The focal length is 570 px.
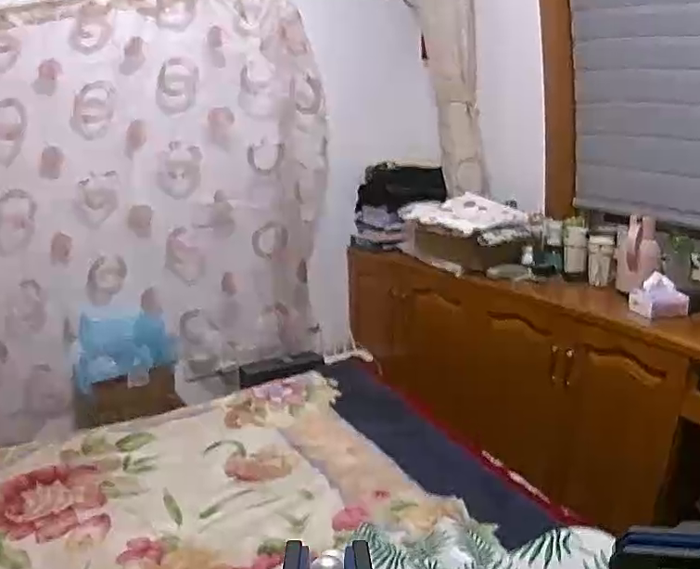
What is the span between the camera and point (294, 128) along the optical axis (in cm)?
220.8

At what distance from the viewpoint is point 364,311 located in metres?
2.402

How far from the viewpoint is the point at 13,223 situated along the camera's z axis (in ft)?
5.691

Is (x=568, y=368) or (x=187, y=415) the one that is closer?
(x=187, y=415)

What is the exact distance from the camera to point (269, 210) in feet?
7.234

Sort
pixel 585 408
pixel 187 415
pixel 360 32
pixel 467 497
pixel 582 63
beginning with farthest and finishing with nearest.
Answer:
pixel 360 32
pixel 582 63
pixel 585 408
pixel 187 415
pixel 467 497

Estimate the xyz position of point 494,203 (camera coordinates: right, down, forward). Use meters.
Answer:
(0.522, -0.308, 2.034)

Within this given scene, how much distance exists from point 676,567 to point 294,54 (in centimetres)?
227.5

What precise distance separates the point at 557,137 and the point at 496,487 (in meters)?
1.389

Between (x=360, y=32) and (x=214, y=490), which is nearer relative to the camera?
(x=214, y=490)

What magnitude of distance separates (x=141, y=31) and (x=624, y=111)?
5.554 feet

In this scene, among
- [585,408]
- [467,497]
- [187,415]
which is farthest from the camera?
[585,408]

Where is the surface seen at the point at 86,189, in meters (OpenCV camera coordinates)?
(-0.917, -0.374, 1.867)

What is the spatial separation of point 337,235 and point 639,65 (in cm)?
138.4

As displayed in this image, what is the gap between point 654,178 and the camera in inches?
66.57

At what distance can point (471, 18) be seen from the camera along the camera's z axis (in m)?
2.129

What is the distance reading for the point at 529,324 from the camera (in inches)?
64.35

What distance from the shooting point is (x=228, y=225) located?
2143mm

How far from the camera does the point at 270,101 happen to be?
7.041 feet

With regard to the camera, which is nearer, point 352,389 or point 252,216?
point 352,389

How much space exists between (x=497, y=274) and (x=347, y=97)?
103.0cm

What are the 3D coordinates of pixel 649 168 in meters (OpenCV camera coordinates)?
(0.984, -0.434, 1.700)

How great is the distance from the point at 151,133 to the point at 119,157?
14.6 centimetres
